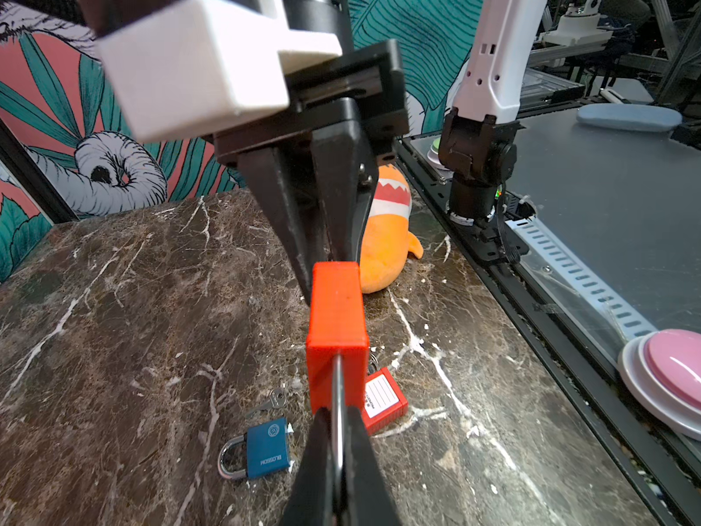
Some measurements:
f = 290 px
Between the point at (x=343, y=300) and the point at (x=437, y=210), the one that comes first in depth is the point at (x=343, y=300).
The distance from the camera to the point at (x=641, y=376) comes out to 268 millimetres.
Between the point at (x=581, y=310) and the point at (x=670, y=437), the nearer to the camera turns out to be the point at (x=670, y=437).
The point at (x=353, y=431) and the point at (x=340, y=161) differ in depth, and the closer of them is the point at (x=353, y=431).
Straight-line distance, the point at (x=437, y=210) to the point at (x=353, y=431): 457 millimetres.
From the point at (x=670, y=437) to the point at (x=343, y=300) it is 324 millimetres.
